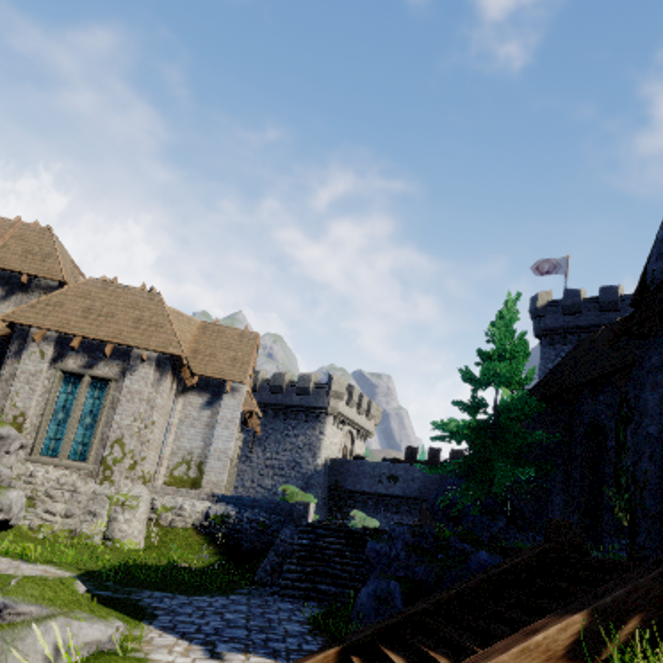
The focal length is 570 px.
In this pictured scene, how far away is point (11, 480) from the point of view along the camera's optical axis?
2122 cm

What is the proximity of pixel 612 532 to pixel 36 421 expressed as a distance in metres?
21.6

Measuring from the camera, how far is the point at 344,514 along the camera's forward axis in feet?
152

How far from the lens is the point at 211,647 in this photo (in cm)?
846

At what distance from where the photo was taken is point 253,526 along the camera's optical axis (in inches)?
866

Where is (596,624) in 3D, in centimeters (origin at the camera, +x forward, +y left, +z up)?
(532, -275, -306)

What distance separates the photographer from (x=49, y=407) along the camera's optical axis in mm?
24310

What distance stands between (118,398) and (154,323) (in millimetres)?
3629

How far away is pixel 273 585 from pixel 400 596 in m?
8.48

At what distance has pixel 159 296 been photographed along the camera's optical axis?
2776cm

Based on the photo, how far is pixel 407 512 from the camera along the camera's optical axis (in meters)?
43.2

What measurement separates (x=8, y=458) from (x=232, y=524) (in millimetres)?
8304

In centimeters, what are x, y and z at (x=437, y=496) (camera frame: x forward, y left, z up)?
(2051, -405, -626)

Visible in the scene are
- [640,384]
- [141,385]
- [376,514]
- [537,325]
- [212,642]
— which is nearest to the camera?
[212,642]

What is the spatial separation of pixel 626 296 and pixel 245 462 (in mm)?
33270

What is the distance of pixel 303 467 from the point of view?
47.5 metres

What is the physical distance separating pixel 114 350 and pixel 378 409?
35.6 metres

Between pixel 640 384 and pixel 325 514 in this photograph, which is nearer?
pixel 640 384

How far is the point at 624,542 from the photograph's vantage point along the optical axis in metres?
14.6

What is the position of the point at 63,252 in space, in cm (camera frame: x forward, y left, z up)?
(3208, 1331, 376)

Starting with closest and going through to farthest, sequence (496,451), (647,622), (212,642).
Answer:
(647,622) < (212,642) < (496,451)

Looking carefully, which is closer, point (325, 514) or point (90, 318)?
point (90, 318)

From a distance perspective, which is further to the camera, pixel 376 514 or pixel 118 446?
pixel 376 514
